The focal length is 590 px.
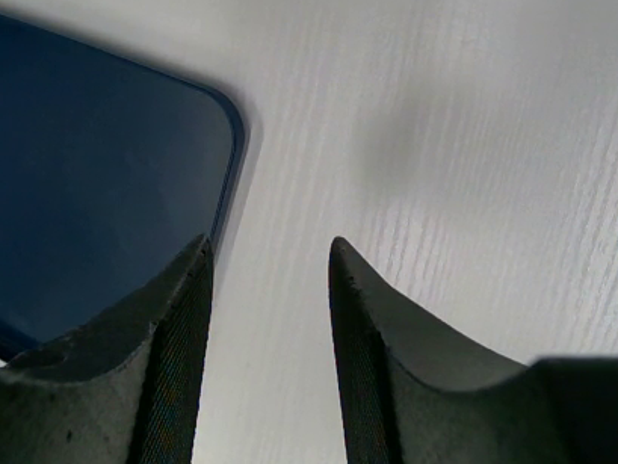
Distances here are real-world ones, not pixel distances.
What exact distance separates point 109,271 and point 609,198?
22.9cm

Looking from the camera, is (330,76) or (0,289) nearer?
(330,76)

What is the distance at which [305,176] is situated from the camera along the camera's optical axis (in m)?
0.254

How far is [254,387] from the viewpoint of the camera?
0.959ft

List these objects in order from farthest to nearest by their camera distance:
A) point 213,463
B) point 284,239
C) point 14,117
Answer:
point 213,463
point 14,117
point 284,239

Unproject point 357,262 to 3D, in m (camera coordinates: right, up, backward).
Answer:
(0.010, -0.006, -0.123)

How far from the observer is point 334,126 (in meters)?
0.244

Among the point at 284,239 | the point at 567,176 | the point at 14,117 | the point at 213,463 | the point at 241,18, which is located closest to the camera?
the point at 567,176

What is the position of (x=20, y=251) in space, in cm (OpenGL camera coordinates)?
(-15.7, -1.1, -31.6)

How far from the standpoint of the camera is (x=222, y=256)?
277mm

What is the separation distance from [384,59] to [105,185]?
14.9 cm

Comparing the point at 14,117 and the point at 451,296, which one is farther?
the point at 14,117

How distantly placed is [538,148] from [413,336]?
15.8cm

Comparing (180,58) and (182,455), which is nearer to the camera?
(182,455)

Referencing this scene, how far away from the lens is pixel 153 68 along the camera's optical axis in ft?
0.846

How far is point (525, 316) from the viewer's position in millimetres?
242

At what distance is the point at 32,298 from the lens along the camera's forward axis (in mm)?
323

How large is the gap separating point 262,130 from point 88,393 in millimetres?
212

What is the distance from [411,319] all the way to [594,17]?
16.3cm

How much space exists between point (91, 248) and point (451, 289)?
0.178 meters

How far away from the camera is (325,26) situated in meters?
0.233

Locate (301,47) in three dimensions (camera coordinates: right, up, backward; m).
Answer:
(-0.003, 0.076, -0.239)

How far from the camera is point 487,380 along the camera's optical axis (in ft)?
0.139
